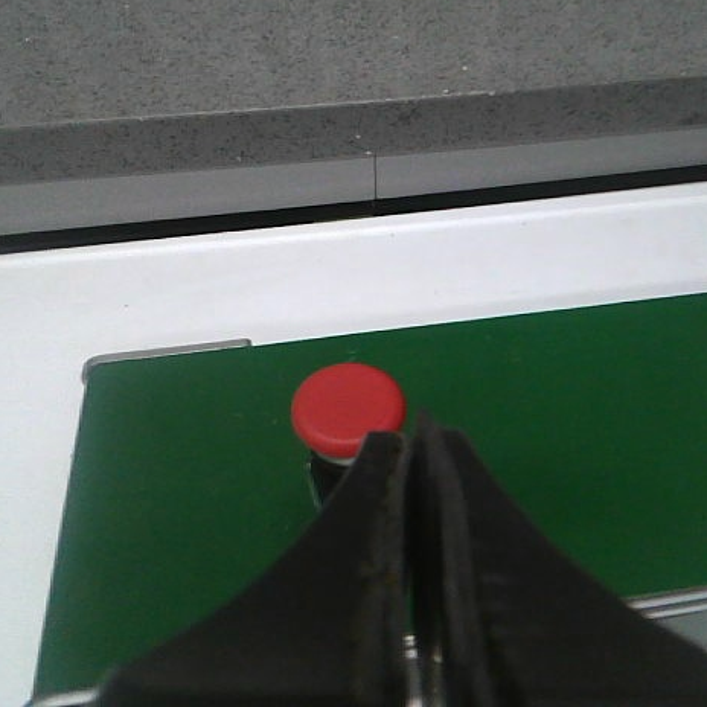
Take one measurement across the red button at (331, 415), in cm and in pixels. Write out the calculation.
Actual size ≈ 3.8 cm
Edges: (299, 436), (392, 378)
Size in the image = √((392 − 299)² + (436 − 378)²) = 110 px
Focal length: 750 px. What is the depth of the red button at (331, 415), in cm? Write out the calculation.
Depth = focal length × actual size / size in the image = 750 × 3.8 / 110 = 25.9 cm
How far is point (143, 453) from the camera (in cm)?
32.5
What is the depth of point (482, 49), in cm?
51.2
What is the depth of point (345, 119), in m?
0.474
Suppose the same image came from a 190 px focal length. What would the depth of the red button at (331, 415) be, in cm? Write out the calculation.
Depth = focal length × actual size / size in the image = 190 × 3.8 / 110 = 6.6 cm
